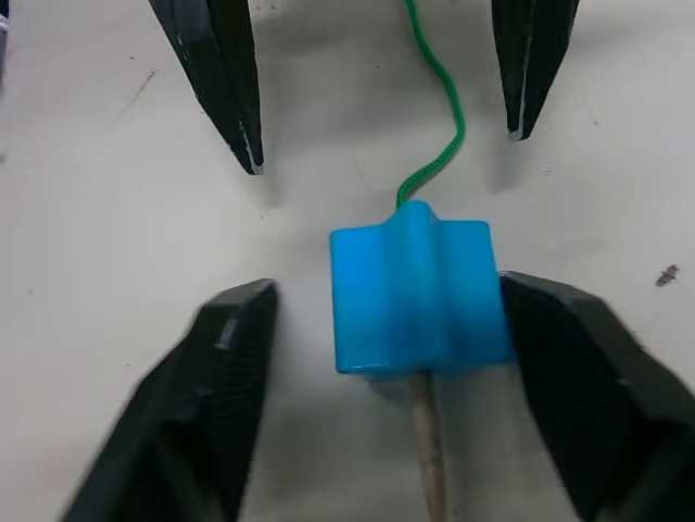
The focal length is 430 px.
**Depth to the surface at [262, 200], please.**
Its depth is about 11.1 cm.

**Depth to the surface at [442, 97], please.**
Its depth is about 11.9 cm.

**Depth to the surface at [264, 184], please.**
Its depth is about 11.3 cm.

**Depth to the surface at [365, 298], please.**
Its depth is about 8.8 cm.

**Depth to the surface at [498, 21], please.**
Its depth is about 10.0 cm.

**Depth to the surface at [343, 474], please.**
Its depth is about 8.5 cm.

